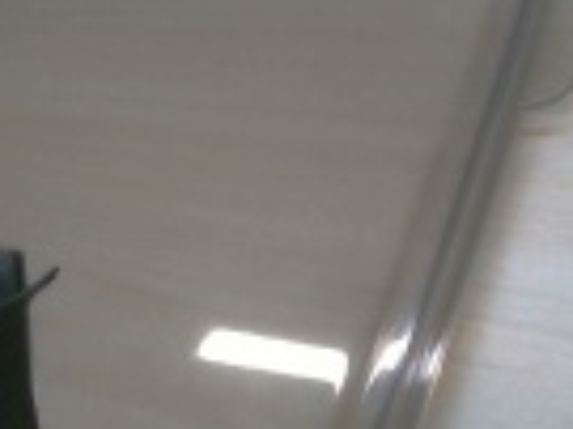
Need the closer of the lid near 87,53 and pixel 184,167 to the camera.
pixel 184,167
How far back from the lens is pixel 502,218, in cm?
15.6 cm
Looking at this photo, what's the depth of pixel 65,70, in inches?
8.9 in
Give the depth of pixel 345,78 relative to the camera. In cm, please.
18.6 cm
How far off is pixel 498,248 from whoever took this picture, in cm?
15.3 cm
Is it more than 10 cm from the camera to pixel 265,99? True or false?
true
